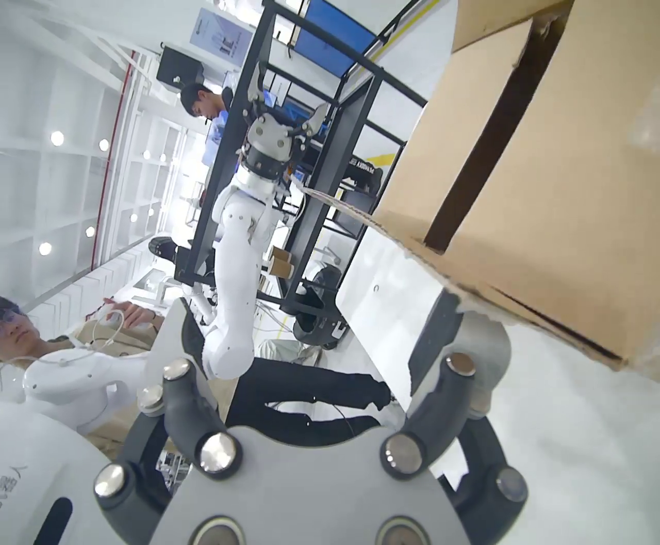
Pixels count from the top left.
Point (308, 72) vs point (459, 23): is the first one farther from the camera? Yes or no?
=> Yes.
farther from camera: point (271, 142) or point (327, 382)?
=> Point (327, 382).
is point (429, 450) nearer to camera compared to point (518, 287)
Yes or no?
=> Yes.
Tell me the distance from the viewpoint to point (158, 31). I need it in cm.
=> 249cm.
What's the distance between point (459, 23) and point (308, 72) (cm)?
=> 392cm.
